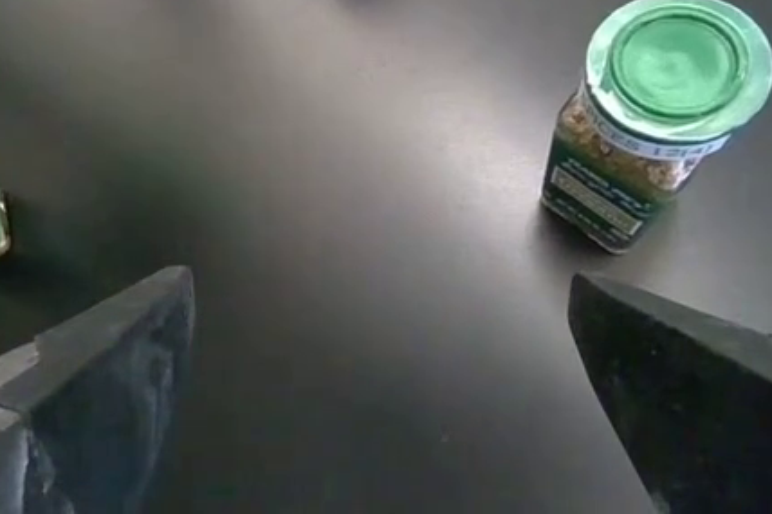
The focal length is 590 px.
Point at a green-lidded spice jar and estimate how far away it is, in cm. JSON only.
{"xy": [680, 64], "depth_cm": 15.2}
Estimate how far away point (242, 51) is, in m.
0.33
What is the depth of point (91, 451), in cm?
7.0
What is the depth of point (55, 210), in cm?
33.5
